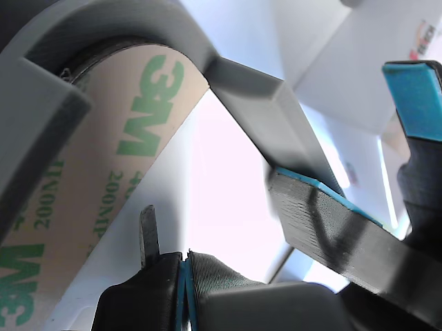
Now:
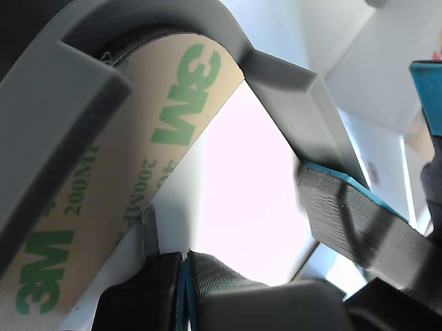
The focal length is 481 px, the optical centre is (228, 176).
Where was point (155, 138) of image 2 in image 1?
[120, 151]
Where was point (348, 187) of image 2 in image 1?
[318, 192]
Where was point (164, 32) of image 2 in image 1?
[126, 45]
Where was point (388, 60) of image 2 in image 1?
[364, 60]
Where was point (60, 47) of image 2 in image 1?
[22, 64]
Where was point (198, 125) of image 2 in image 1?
[164, 135]
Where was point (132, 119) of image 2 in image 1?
[96, 133]
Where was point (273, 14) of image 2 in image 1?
[245, 18]
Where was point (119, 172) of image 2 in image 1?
[86, 185]
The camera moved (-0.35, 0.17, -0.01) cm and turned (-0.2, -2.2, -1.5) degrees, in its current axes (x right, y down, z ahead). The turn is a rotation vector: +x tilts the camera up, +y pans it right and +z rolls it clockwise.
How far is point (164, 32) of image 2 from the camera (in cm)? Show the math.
In image 1: (126, 45)
Lens distortion: too large to triangulate
Depth ≈ 9.1 cm
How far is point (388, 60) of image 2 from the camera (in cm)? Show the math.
In image 1: (364, 60)
Lens distortion: too large to triangulate
Depth ≈ 31.7 cm
